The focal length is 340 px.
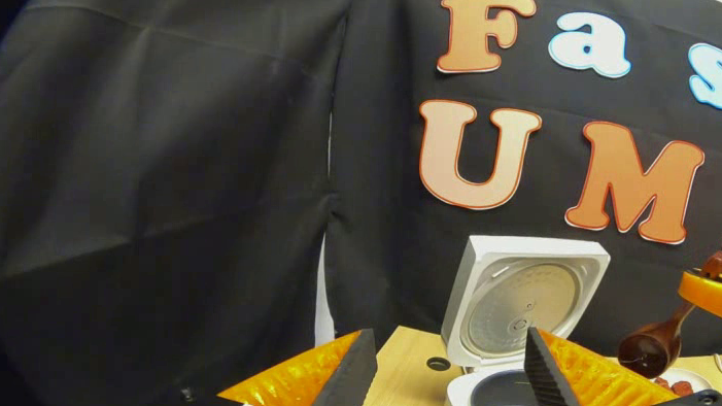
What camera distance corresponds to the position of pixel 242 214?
0.715 metres

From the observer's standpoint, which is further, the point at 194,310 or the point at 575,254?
the point at 194,310

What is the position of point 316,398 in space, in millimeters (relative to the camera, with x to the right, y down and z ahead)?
(-20, 73, 93)

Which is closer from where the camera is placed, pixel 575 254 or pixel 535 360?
pixel 535 360

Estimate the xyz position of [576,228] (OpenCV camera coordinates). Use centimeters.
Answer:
(52.6, 7.4, 68.7)

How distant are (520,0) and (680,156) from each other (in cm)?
67.3

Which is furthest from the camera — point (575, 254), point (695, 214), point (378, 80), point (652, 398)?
point (378, 80)

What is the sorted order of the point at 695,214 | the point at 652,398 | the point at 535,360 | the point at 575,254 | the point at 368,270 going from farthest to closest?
the point at 368,270 → the point at 695,214 → the point at 575,254 → the point at 535,360 → the point at 652,398

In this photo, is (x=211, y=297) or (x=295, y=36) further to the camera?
(x=295, y=36)

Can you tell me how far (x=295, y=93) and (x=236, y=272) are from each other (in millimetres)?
515

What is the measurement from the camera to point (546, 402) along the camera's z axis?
0.089m

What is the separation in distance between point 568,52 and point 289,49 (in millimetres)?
729

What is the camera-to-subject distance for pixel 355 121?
96.1 cm

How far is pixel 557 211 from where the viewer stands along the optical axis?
27.88 inches

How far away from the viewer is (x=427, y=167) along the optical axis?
879mm

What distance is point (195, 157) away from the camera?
1.899 feet

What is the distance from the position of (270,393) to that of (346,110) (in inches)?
37.41

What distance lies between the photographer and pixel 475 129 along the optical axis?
798 mm

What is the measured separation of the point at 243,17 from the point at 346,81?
0.429 metres

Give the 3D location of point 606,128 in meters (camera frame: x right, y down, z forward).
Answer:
(0.586, -0.216, 0.623)

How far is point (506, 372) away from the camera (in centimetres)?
41.0

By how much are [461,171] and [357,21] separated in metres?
0.649

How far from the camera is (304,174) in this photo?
2.975ft
